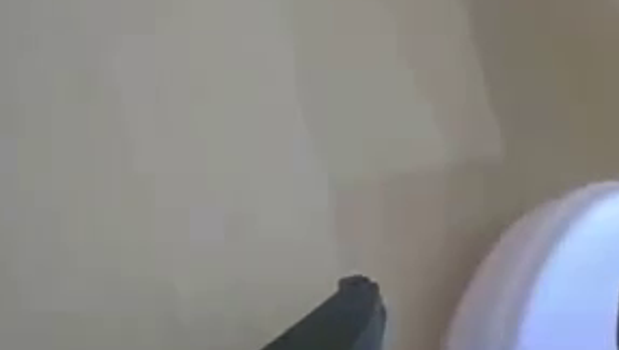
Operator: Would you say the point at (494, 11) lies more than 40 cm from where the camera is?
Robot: no
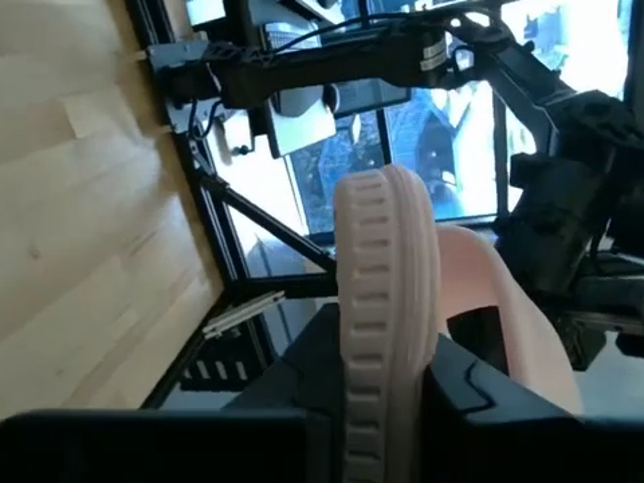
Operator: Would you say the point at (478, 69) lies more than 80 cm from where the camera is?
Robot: no
